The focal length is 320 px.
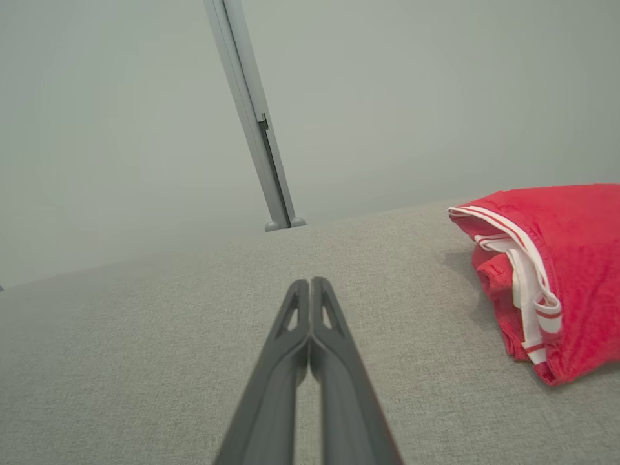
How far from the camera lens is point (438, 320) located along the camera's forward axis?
0.907 feet

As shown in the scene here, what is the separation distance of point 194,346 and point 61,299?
1.010ft

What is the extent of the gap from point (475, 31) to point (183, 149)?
0.680 m

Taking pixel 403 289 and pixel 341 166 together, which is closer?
pixel 403 289

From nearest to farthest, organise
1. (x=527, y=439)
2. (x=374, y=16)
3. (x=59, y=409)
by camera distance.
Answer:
(x=527, y=439)
(x=59, y=409)
(x=374, y=16)

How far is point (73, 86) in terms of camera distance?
0.723m

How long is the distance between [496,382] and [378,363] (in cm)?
8.4

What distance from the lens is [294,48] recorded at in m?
0.681

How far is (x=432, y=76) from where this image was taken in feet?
2.285

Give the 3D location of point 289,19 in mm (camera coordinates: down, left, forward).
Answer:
(-423, 43, 658)

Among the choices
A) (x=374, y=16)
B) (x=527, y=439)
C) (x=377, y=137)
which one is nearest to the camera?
(x=527, y=439)

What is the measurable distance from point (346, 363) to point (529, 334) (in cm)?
22.3

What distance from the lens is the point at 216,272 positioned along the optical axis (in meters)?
0.426

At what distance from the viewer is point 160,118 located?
755 millimetres

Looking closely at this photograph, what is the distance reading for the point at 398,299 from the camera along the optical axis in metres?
0.308

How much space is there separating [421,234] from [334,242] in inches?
4.44

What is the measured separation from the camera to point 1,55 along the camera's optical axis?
2.264ft

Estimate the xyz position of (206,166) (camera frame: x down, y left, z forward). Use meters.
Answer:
(-0.166, 0.261, 0.809)

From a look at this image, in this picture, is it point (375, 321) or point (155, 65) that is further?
point (155, 65)

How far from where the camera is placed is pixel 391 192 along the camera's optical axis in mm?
822

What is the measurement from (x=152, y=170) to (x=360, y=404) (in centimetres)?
88.2

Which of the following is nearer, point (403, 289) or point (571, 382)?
point (571, 382)

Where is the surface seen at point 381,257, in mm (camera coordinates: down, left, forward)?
(30, -83, 379)
